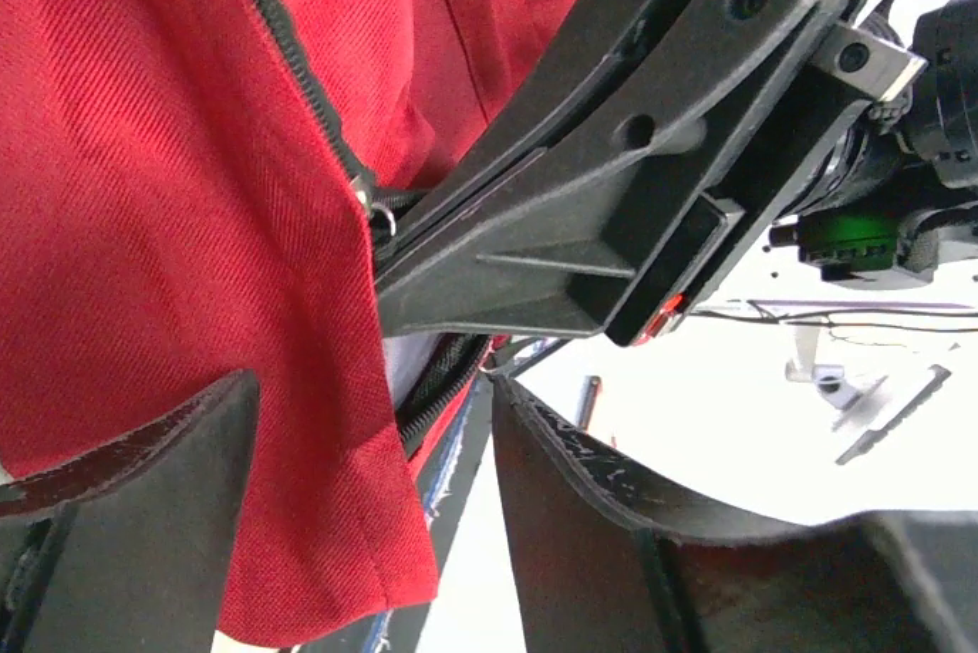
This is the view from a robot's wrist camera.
In the photo, does the zipper at [296, 70] appear to the left of the hand? Reply YES or NO.

YES.

